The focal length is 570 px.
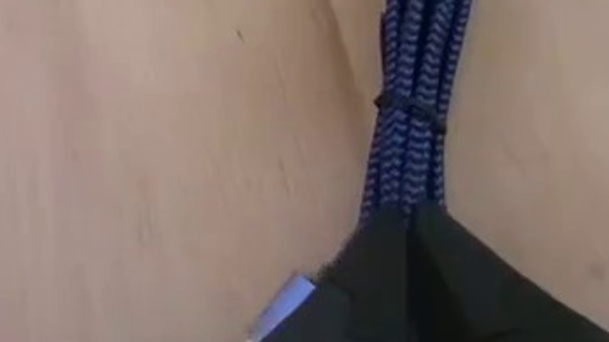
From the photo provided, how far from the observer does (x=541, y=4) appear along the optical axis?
12.5cm

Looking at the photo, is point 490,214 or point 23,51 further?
point 23,51

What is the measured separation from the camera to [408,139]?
0.118m

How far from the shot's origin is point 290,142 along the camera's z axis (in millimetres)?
132

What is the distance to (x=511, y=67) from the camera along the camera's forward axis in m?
0.123

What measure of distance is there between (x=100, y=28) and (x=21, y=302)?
0.231 ft

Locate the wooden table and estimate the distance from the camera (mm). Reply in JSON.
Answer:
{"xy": [41, 76], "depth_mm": 153}

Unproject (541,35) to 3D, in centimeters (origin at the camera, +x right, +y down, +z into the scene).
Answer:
(5.4, -3.1, 12.3)

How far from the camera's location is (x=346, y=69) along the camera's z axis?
0.436ft

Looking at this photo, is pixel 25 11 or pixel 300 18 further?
pixel 25 11

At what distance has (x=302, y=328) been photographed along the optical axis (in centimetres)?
6.2

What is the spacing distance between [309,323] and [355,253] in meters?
0.021

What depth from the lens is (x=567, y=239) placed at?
113 millimetres

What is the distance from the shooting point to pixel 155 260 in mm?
134

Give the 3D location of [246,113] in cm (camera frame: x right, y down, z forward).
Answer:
(-1.4, -1.4, 13.7)

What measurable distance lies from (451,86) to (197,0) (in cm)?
7.0

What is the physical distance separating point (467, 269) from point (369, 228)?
20 mm

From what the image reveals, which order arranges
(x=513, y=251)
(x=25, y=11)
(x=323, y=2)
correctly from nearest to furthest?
(x=513, y=251) → (x=323, y=2) → (x=25, y=11)
